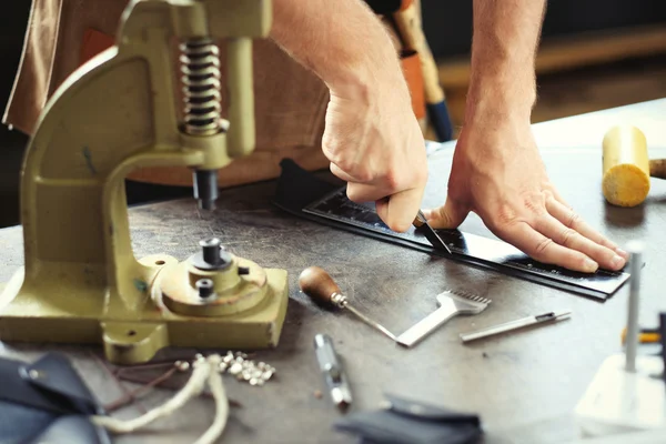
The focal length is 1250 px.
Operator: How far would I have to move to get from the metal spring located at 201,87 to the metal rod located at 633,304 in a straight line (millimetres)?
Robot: 430 millimetres
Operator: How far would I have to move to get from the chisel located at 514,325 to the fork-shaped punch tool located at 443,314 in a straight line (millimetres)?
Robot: 72 millimetres
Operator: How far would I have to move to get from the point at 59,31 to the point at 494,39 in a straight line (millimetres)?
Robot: 528 millimetres
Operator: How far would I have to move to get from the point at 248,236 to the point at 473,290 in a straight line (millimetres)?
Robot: 283 millimetres
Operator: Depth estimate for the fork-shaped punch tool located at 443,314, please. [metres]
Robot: 1.251 metres
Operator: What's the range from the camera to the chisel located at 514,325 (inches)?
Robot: 48.5 inches
